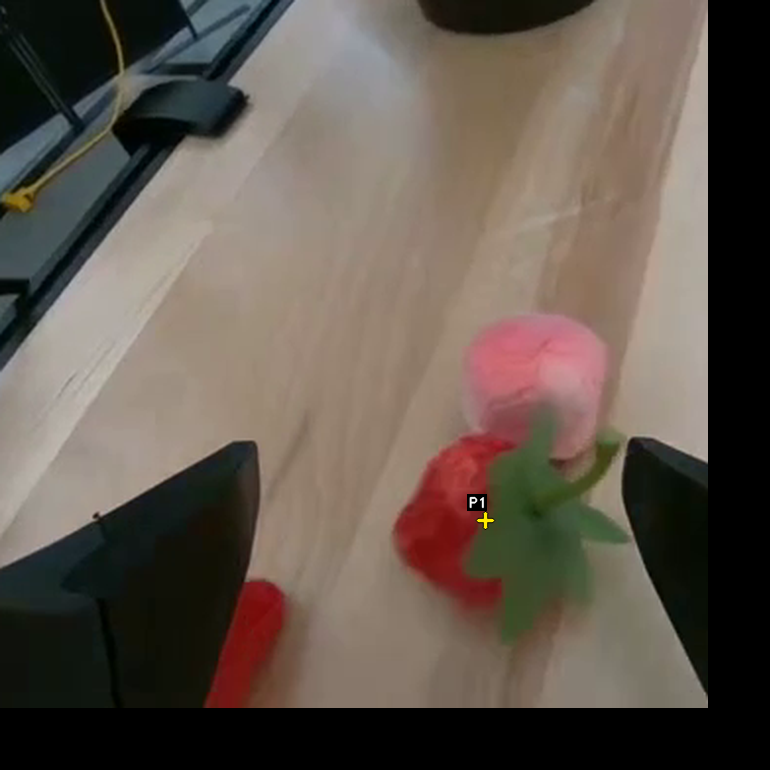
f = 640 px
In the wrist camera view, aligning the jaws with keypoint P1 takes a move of 8 millimetres to the right and 9 millimetres down.
